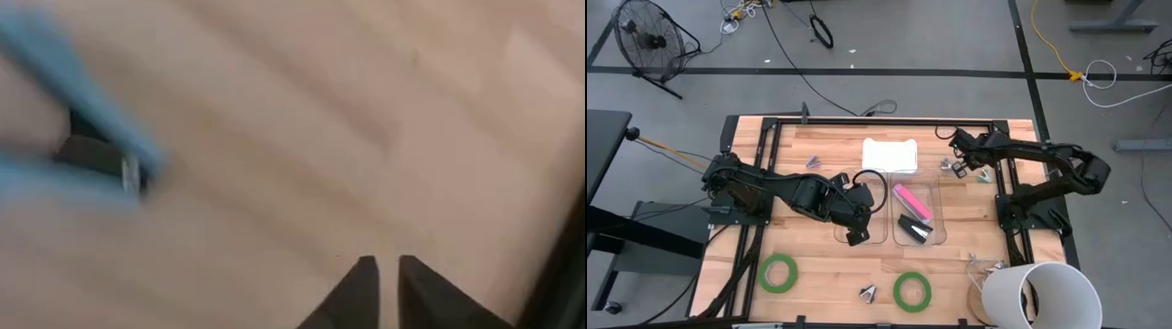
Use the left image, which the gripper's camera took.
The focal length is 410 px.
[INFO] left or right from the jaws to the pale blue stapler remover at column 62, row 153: Left.
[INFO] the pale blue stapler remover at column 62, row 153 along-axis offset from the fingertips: 1.8 cm.
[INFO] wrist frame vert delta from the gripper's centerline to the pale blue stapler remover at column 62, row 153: Up 2.9 cm.
